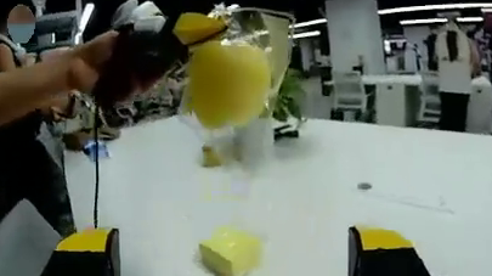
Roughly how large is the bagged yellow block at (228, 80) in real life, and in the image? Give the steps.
True size ≈ 6.8 cm
Endpoints: (228, 45), (228, 125)
Size in the image = 125 - 45 = 80 px
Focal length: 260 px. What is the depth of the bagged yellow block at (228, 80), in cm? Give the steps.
Distance from the camera = focal length × true size / size in the image = 260 × 6.8 / 80 = 22.1 cm
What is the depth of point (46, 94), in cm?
26.5
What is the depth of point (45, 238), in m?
0.334
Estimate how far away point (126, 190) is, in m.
0.719
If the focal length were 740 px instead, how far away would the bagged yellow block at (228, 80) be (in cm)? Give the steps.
Distance from the camera = focal length × true size / size in the image = 740 × 6.8 / 80 = 62.9 cm
